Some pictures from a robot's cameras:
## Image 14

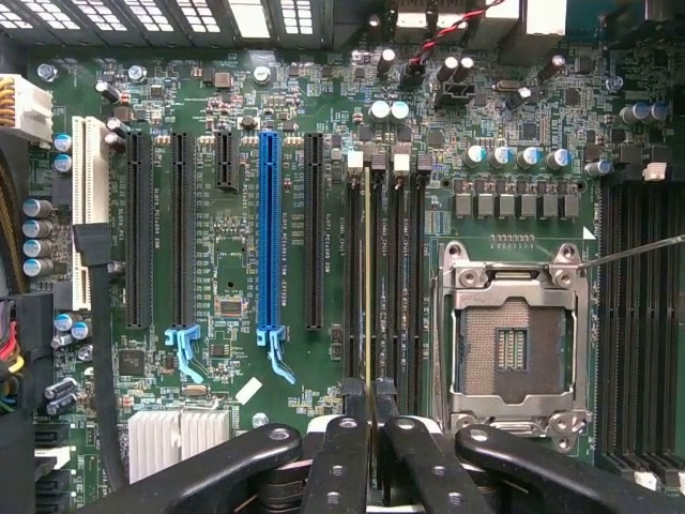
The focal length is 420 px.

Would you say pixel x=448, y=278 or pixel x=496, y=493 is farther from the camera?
Pixel x=448, y=278 is farther.

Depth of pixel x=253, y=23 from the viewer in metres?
0.182 m.

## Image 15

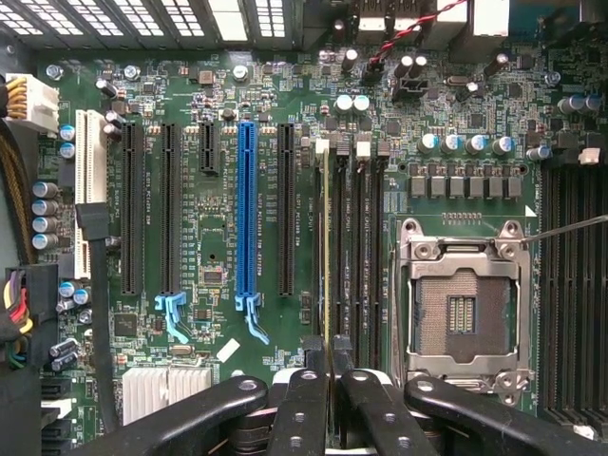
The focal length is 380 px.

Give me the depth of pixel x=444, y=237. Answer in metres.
Its depth is about 0.201 m.

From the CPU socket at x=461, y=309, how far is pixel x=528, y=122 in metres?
Around 0.109 m, point to point.

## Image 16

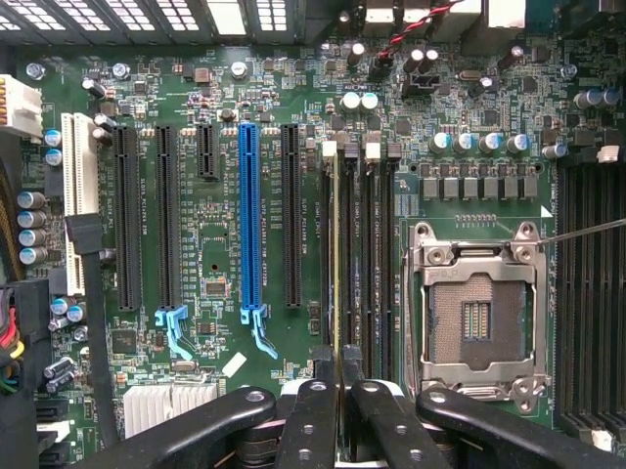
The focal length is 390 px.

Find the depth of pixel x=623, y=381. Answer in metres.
0.206 m or so.

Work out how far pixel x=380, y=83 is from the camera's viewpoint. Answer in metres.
Depth: 0.199 m.

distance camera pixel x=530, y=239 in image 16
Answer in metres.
Maybe 0.203 m.

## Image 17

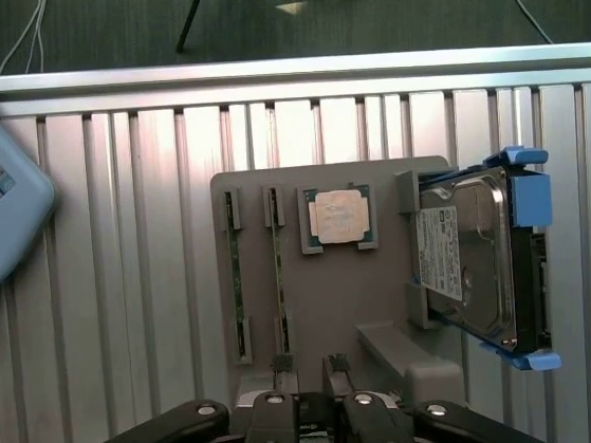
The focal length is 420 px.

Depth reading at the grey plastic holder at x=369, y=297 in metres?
The camera is 0.363 m from the grey plastic holder at x=369, y=297.

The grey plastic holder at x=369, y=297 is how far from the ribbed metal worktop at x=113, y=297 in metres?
I get 0.224 m.

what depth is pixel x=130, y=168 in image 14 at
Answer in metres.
Roughly 0.195 m from the viewpoint.

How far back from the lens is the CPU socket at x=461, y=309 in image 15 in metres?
0.201 m, roughly.

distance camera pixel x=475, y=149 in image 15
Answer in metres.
That's 0.197 m.

